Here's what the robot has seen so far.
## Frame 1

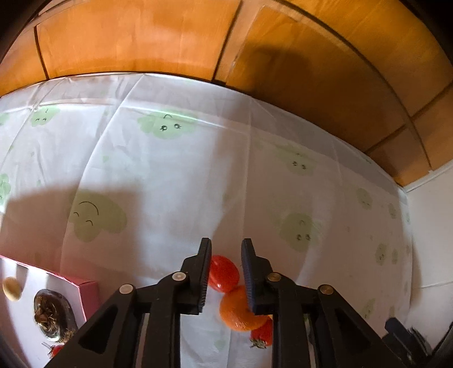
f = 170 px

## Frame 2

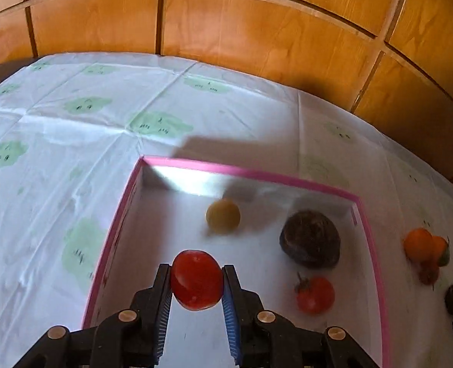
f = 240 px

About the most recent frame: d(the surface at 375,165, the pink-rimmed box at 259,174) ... 23 cm
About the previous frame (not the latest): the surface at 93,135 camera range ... 14 cm
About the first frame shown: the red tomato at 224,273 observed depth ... 12 cm
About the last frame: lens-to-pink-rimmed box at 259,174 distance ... 18 cm
